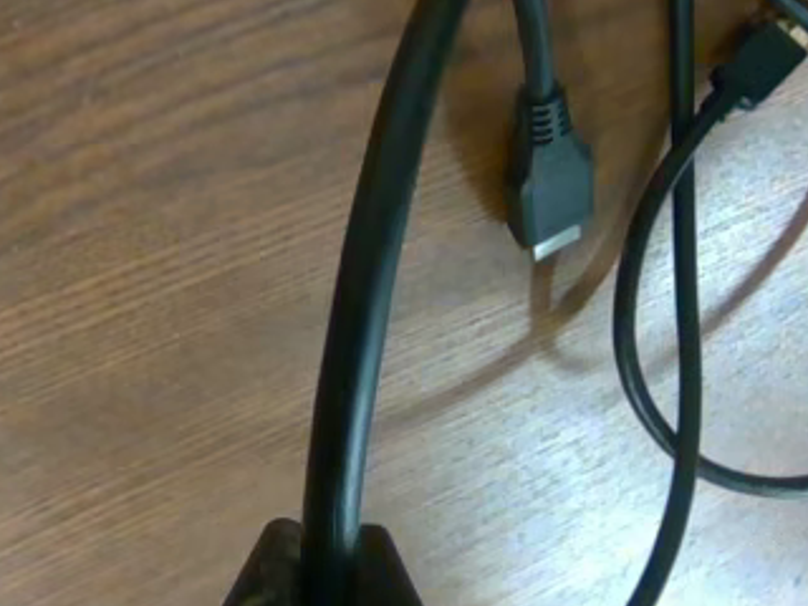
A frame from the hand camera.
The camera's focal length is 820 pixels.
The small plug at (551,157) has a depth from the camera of 19.6 centimeters.
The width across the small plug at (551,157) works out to 2.2 centimeters.
